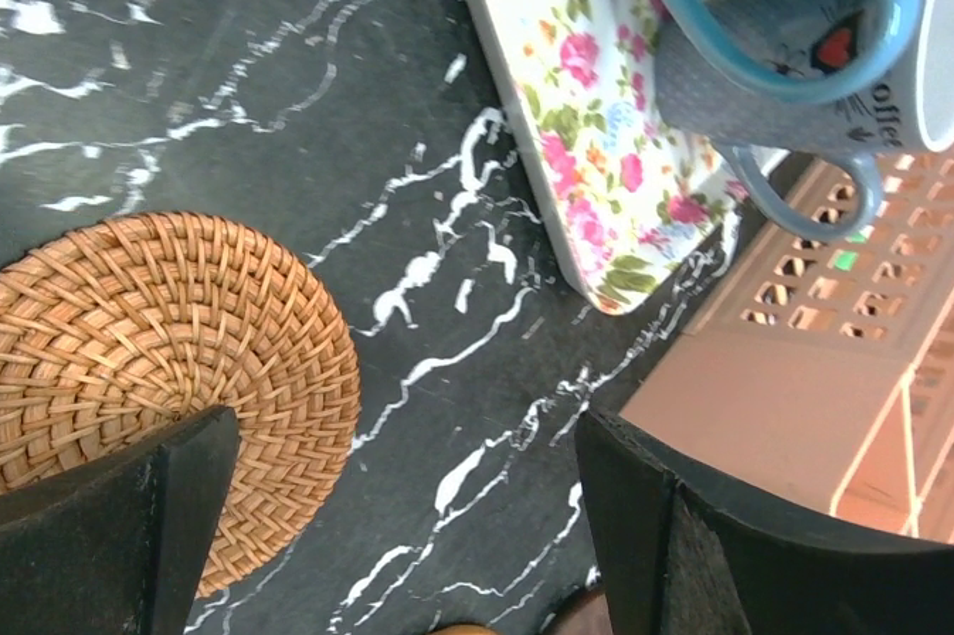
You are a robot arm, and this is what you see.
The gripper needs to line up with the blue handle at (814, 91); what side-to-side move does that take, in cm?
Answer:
Right by 11 cm
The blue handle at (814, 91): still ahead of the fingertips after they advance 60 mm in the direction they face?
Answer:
Yes
